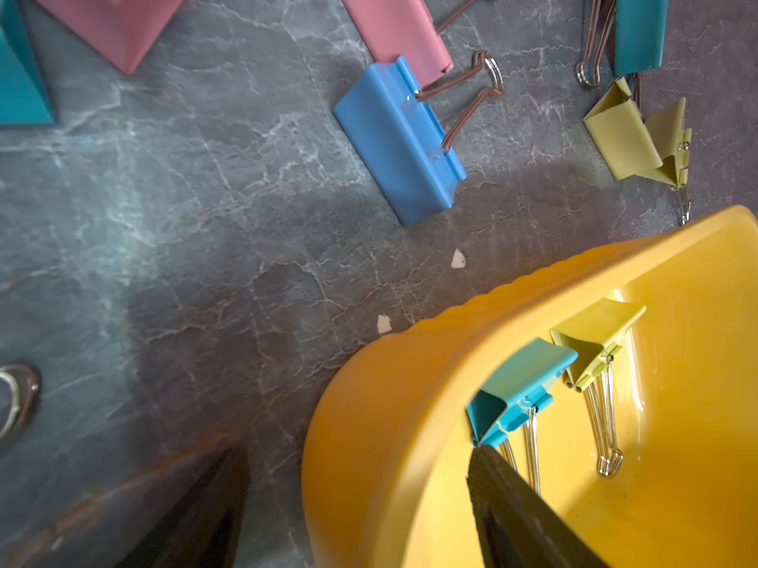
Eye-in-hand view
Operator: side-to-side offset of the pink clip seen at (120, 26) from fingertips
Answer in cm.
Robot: left: 5.8 cm
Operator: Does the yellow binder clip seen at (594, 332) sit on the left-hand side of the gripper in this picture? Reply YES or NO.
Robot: NO
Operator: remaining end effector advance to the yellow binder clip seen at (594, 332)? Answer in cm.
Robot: around 7.6 cm
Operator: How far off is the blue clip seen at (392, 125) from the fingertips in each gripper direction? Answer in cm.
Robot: right: 1.1 cm; up: 8.4 cm; forward: 5.5 cm
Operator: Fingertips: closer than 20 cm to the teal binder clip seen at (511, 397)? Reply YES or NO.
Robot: YES
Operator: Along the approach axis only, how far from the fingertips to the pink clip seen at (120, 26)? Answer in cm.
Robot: around 3.3 cm
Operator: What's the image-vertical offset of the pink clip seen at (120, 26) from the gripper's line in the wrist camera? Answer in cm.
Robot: up: 10.5 cm
